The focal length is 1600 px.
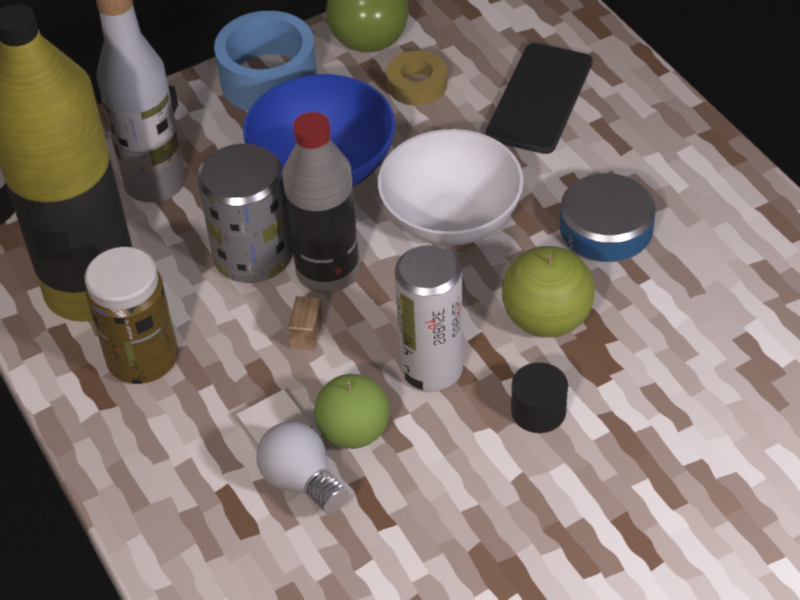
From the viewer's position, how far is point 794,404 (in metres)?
1.33

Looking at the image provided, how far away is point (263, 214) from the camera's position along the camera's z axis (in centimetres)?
137.6

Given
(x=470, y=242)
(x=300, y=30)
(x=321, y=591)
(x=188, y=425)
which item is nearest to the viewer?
(x=321, y=591)

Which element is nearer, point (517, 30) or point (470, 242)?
point (470, 242)

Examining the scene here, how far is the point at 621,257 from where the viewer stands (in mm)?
1432

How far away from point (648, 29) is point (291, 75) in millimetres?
1365

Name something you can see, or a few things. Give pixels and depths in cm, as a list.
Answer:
- cylinder (539, 397): 130.3 cm
- can (607, 217): 142.9 cm

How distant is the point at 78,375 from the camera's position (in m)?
1.38

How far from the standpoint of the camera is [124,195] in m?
1.52

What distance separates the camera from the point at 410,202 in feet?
4.88

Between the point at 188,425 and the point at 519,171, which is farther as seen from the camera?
the point at 519,171

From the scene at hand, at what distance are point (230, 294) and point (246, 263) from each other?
0.120 feet

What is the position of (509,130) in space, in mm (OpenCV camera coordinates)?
(105, -163, 1542)

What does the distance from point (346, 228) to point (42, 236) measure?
256 mm

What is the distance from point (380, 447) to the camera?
52.04 inches

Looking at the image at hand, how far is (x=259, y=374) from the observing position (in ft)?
4.51

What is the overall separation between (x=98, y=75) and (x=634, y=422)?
1.825 feet

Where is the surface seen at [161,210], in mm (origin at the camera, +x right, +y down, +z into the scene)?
(-224, -84, 1504)
